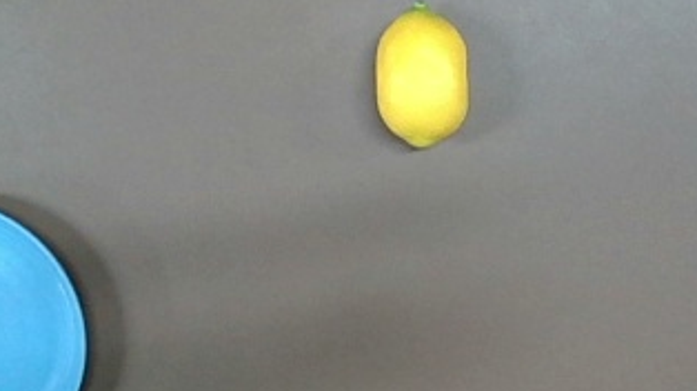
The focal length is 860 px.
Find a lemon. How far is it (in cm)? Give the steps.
Location: (420, 61)
Edges: (421, 3), (421, 147)
Span in pixels = 147 - 3 = 144 px
Real span: about 9.3 cm
Depth = focal length * real span / span in pixels = 860 * 9.3 / 144 = 55.5 cm
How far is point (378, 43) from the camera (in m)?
0.584
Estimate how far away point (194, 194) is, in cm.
59.8
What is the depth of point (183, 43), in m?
0.587
